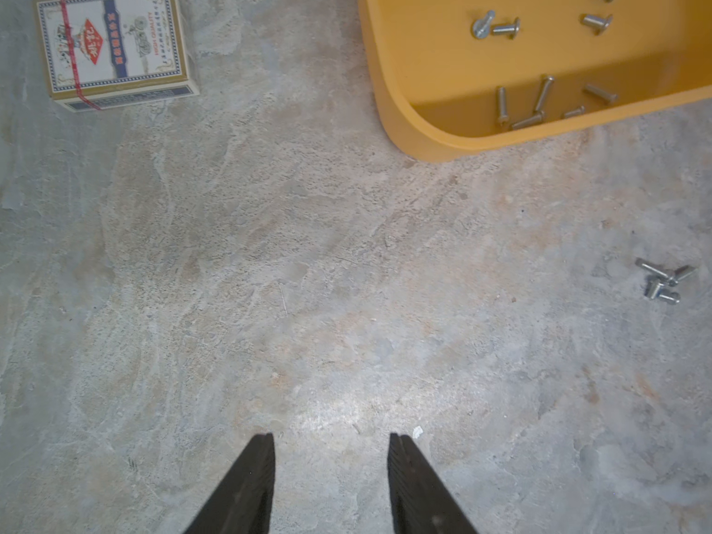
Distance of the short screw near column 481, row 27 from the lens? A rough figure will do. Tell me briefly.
Approximately 21 centimeters.
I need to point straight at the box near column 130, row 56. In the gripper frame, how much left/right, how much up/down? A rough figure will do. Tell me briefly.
The gripper should go 13 centimeters left and 11 centimeters up.
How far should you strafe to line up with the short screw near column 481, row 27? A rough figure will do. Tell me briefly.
10 centimeters right or so.
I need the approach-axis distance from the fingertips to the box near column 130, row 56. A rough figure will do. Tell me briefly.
Still 17 centimeters.
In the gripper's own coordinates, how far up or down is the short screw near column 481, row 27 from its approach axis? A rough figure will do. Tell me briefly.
You'd move 13 centimeters up.
